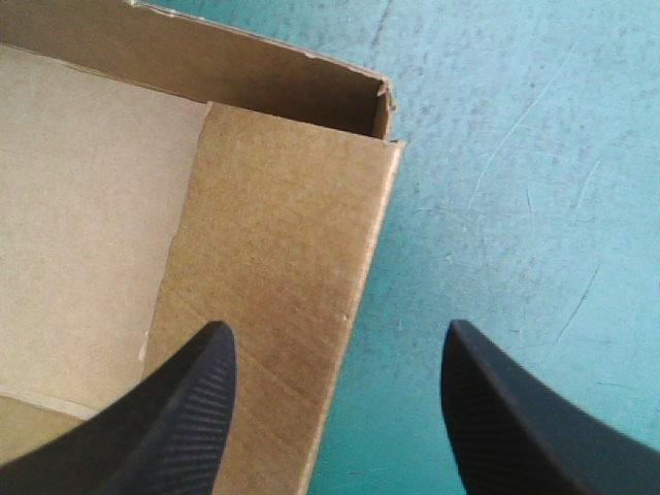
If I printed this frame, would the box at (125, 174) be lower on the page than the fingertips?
No.
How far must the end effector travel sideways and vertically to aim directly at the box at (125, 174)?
That's 106 mm to the left and 4 mm up.
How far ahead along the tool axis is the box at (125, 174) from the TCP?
Around 150 mm forward.
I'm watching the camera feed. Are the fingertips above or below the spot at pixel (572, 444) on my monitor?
The fingertips appear above the spot at pixel (572, 444) in the photo.
